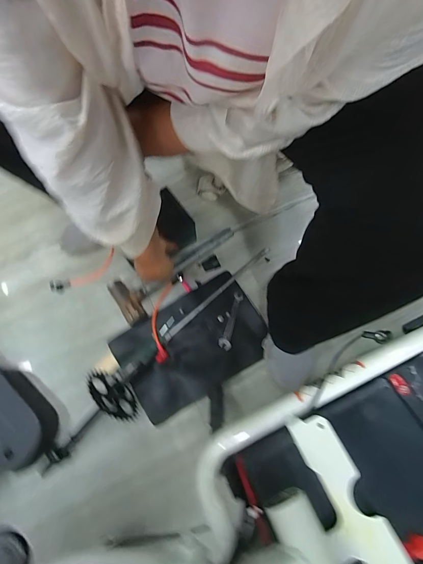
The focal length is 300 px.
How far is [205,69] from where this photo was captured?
8.19 inches

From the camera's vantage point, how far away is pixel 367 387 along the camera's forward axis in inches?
14.22

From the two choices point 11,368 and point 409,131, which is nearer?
point 409,131

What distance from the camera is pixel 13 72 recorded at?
202 mm

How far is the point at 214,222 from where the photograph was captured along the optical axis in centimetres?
68.1

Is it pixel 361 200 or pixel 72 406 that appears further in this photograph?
pixel 72 406

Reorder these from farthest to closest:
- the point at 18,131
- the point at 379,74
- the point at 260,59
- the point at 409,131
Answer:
the point at 409,131, the point at 18,131, the point at 379,74, the point at 260,59

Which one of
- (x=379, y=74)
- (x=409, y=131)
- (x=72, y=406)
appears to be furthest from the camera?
(x=72, y=406)

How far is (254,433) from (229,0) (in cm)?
38.2

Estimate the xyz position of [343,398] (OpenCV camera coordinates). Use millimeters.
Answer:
(159, 140, 357)

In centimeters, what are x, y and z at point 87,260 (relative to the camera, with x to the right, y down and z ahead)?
(-28.5, -4.9, 67.9)

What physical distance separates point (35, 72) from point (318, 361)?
0.60 metres

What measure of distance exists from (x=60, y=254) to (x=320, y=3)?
67.4cm

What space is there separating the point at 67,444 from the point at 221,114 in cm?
60.2

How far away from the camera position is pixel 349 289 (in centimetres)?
37.4

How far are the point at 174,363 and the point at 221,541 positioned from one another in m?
0.32

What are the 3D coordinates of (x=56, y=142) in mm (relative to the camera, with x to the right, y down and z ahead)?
(-126, -113, 240)

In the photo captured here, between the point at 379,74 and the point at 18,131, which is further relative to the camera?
the point at 18,131

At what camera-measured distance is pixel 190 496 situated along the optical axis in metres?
0.52

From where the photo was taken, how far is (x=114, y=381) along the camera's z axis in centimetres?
57.2

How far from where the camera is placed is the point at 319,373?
0.59m

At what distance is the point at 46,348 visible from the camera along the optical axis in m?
0.60

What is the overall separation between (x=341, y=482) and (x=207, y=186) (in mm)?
565
